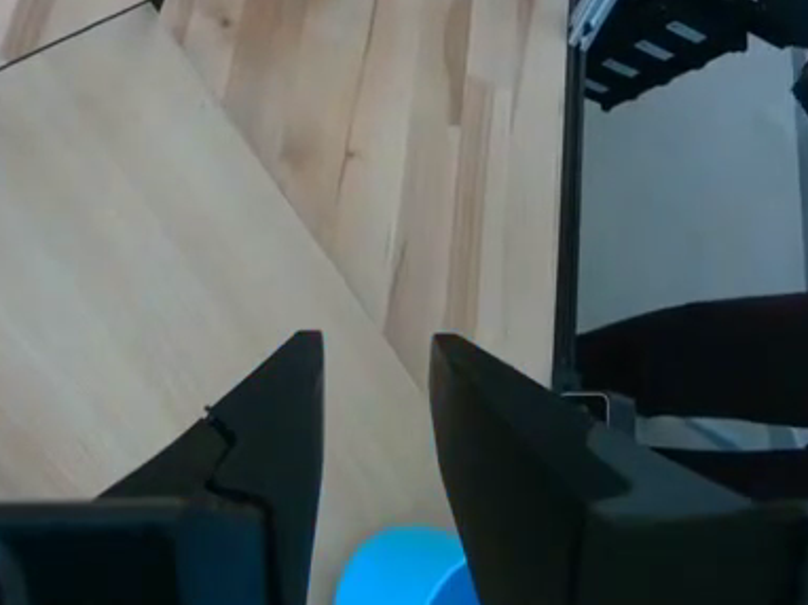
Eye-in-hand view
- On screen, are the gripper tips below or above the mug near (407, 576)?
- The gripper tips appear above the mug near (407, 576) in the photo.
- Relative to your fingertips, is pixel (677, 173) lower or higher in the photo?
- In the photo, pixel (677, 173) appears higher than the fingertips.
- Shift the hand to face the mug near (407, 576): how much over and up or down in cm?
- Shift 3.0 centimeters right and 19.1 centimeters down.
